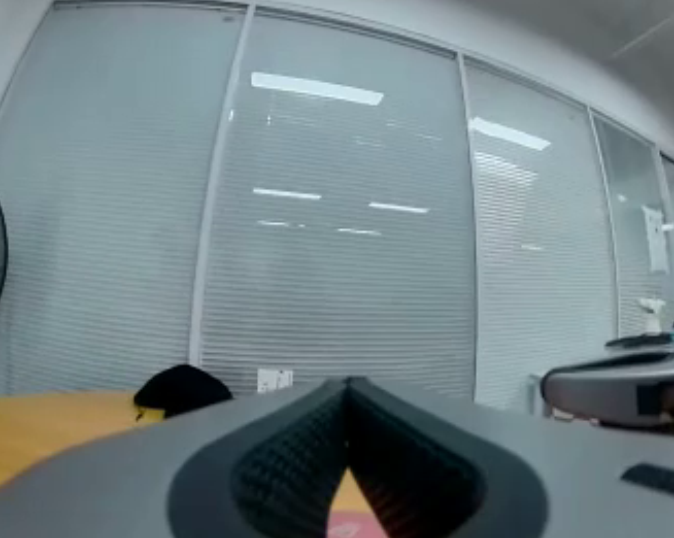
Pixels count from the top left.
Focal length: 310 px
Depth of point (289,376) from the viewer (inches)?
31.1 inches

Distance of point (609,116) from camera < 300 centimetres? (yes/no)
yes

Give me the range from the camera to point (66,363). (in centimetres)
85.1 centimetres

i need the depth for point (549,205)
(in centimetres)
137.7 centimetres

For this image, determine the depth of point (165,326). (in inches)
37.3 inches

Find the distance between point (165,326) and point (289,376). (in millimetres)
470 millimetres

